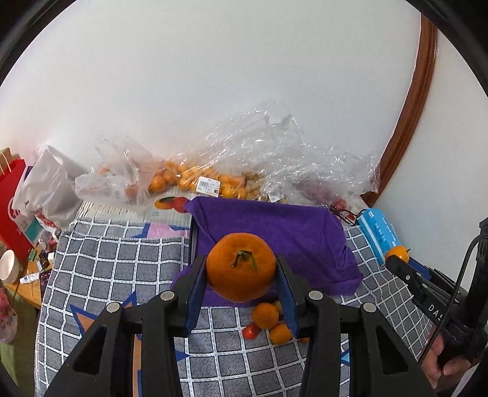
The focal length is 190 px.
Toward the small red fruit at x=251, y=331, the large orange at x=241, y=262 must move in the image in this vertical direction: down.
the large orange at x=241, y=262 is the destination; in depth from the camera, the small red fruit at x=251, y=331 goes closer
